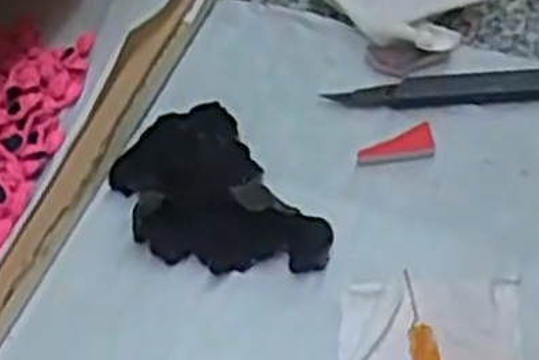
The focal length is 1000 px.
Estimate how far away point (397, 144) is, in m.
0.420
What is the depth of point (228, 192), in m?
0.388
